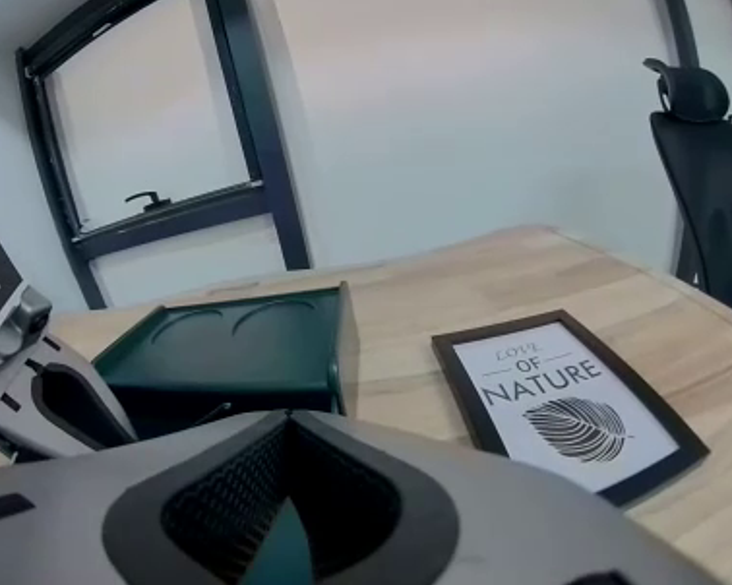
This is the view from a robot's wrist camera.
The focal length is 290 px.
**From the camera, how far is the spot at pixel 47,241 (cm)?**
Approx. 64.2 centimeters

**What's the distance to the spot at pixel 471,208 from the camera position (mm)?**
Approx. 893 millimeters

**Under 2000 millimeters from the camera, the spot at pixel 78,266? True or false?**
True

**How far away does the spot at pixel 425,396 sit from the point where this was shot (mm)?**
Approx. 249 millimeters

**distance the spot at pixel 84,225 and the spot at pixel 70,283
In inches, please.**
Approx. 9.3 inches

